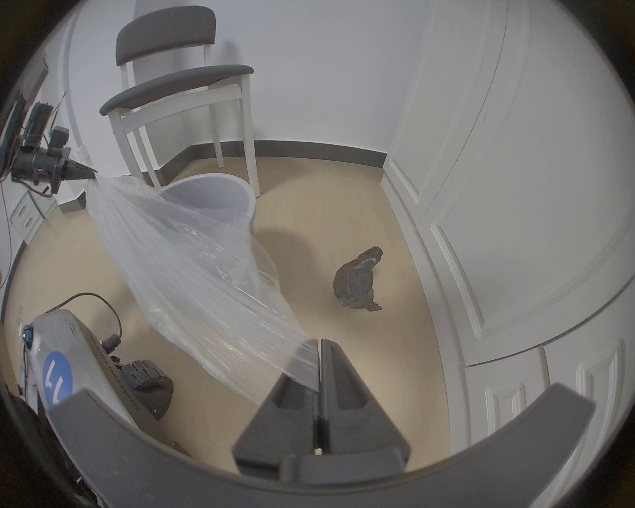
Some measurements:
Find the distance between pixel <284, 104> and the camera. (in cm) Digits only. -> 64.2
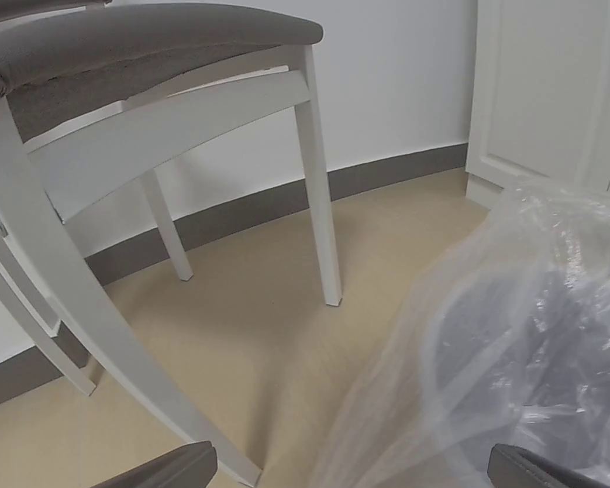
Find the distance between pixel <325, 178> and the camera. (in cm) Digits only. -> 43.8
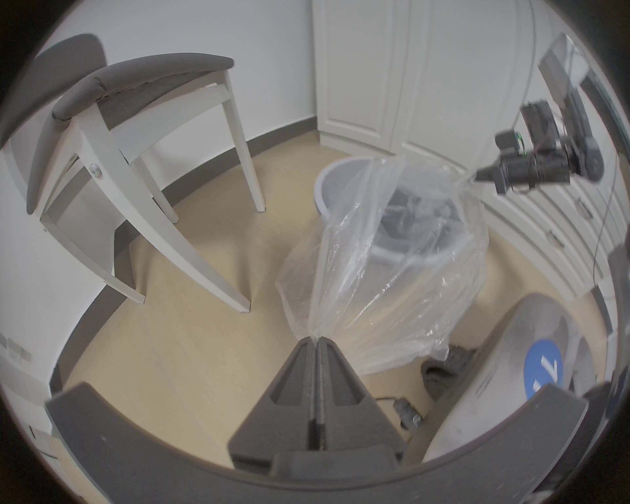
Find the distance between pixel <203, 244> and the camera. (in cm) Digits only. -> 48.1
